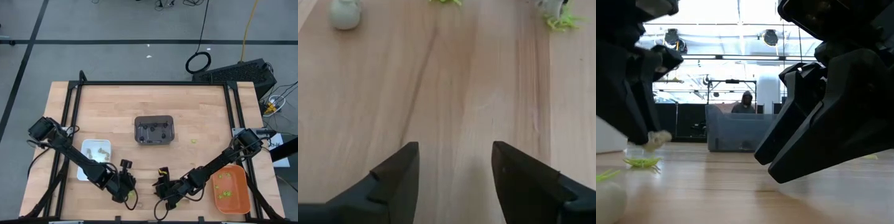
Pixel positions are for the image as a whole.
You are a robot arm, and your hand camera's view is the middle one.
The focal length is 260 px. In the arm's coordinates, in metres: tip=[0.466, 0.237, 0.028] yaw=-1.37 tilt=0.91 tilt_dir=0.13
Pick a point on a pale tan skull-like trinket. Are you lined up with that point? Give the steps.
Pale tan skull-like trinket: pixel (344, 9)
Where the gripper would land if it went straight down: (447, 163)
Gap right in the image ≈ -0.055 m
Gap up in the image ≈ 0.074 m
Image right, in the arm's axes = (cos(yaw), sin(yaw)) = (cos(-1.37), sin(-1.37)) = (0.199, -0.980)
Image up, in the arm's axes = (-sin(yaw), cos(yaw)) = (0.980, 0.199)
Move = gap right · image right + gap up · image up = -0.055 · (0.199, -0.980) + 0.074 · (0.980, 0.199) = (0.062, 0.069) m
New position = tip + move = (0.466, 0.237) + (0.062, 0.069) = (0.528, 0.306) m
Distance to move = √(0.062² + 0.069²) = 0.093 m
Lined up (within 0.02 m)? 0.093 ≥ 0.02, so no
